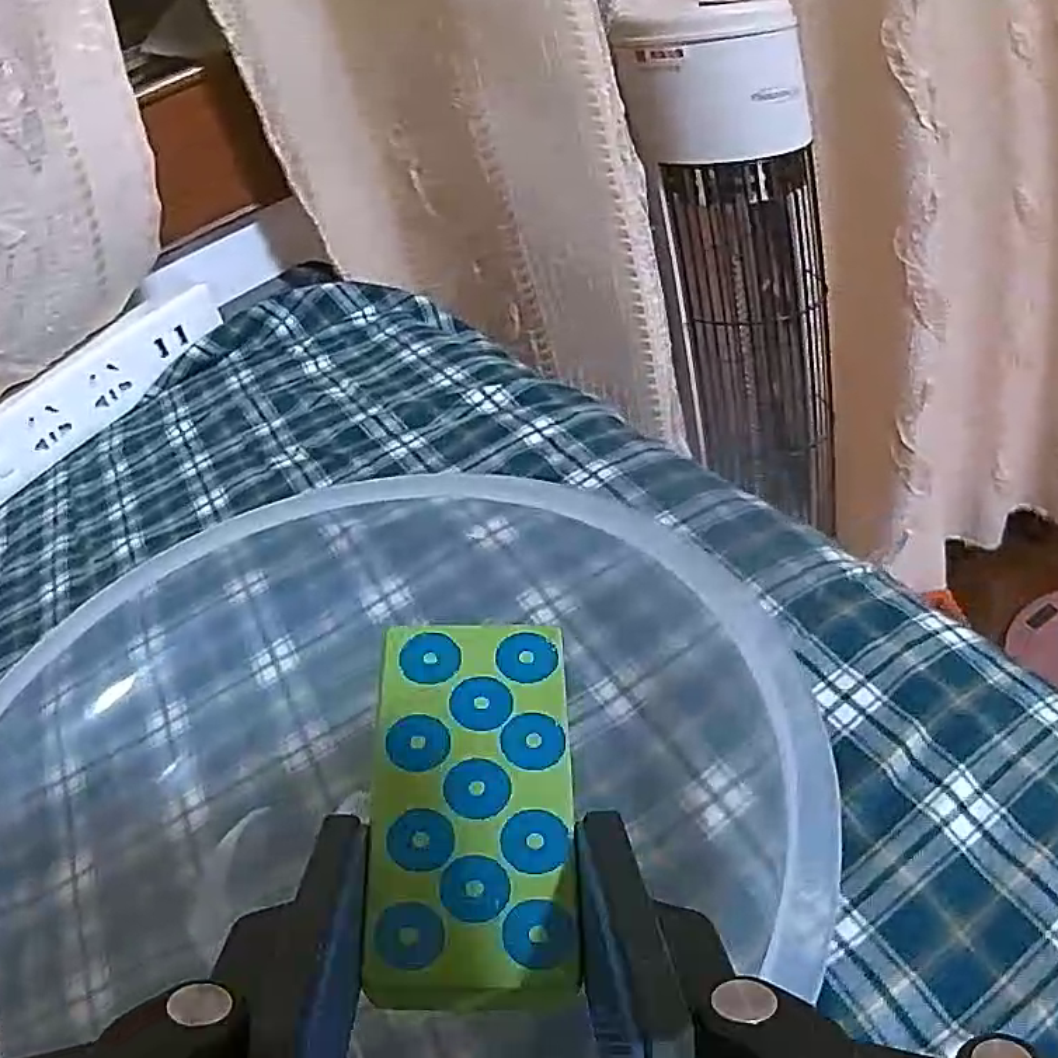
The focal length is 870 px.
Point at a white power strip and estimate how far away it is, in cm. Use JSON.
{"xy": [96, 383], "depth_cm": 43.5}
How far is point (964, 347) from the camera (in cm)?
81.3
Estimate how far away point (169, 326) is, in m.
0.452
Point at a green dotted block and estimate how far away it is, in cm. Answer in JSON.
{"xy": [470, 865], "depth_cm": 11.3}
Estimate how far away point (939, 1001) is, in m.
0.129
